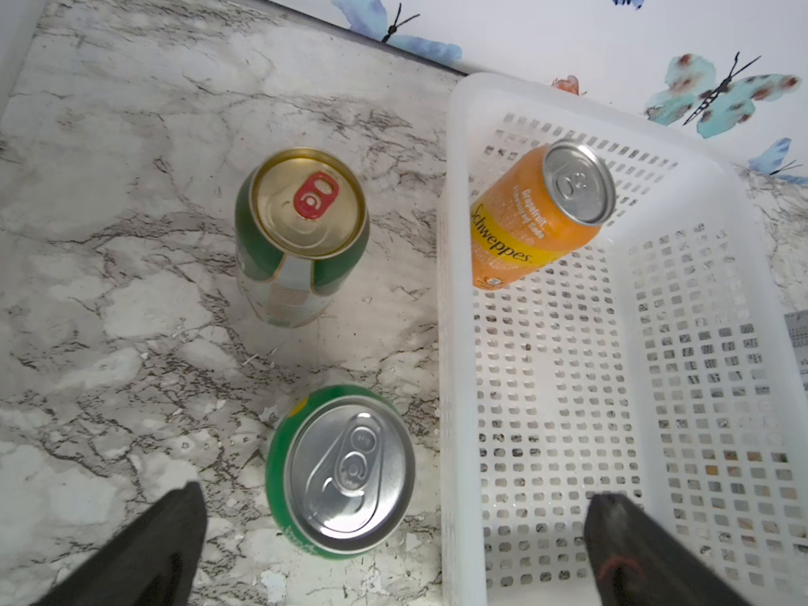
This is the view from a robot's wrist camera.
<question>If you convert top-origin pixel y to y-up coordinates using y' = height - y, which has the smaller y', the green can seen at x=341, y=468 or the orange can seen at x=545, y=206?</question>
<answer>the green can</answer>
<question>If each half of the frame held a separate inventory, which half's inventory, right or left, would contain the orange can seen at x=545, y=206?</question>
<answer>right</answer>
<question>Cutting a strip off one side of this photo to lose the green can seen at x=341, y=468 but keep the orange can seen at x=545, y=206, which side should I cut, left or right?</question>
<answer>left</answer>
